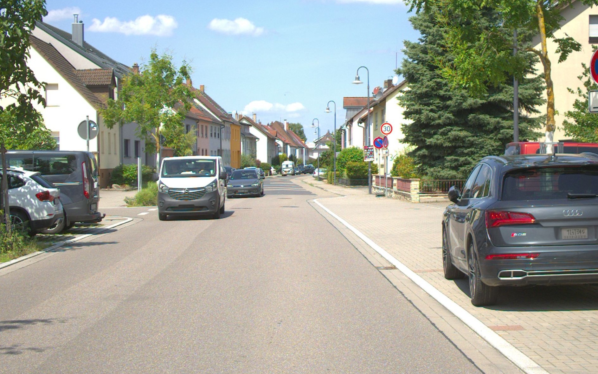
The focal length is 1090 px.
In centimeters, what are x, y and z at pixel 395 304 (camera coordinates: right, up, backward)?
(109, -131, -1220)

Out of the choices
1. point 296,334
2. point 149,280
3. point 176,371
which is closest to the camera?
point 176,371

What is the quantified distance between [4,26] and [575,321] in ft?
39.6

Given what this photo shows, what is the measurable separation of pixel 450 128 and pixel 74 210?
22.8 meters

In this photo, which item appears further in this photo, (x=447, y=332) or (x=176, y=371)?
(x=447, y=332)

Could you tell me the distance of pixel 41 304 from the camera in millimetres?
12281

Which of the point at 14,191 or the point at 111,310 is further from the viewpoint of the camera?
the point at 14,191

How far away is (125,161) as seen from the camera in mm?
75099

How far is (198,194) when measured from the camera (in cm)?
3270

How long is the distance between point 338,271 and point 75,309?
5.15 meters

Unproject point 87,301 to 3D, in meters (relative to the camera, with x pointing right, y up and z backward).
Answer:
(-2.43, -1.31, -12.52)

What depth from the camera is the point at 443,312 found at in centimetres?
1162

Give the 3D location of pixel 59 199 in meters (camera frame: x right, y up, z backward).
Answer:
(-5.10, -0.26, -23.12)

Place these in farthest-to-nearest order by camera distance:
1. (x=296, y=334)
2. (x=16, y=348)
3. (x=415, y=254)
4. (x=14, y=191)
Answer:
1. (x=14, y=191)
2. (x=415, y=254)
3. (x=296, y=334)
4. (x=16, y=348)

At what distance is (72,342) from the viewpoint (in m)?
9.54

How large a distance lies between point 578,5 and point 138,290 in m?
8.94

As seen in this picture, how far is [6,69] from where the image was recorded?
2011 cm

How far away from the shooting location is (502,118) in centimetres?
4453

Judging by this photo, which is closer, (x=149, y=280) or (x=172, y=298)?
(x=172, y=298)

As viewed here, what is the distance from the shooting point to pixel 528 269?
10952 millimetres

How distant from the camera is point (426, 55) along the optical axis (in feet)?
153

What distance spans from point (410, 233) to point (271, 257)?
267 inches

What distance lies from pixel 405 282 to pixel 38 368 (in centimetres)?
736
